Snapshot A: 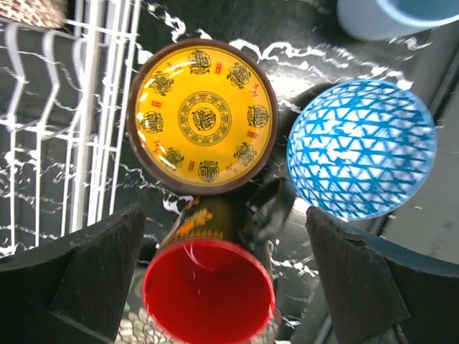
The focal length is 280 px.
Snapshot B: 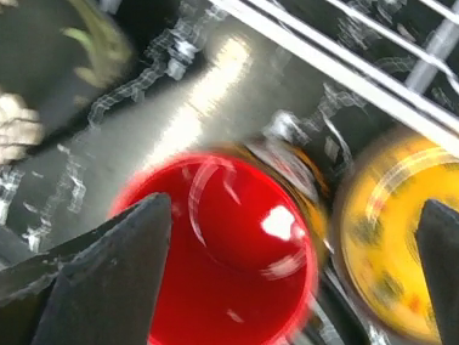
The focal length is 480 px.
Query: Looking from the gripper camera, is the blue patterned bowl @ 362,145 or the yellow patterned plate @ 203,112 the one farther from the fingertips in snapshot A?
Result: blue patterned bowl
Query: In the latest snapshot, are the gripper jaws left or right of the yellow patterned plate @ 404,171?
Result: left
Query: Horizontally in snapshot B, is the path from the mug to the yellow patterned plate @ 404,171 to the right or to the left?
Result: right
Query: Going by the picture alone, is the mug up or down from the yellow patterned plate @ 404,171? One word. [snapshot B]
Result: down
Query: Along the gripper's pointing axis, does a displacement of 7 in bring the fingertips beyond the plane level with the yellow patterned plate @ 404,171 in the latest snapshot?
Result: yes
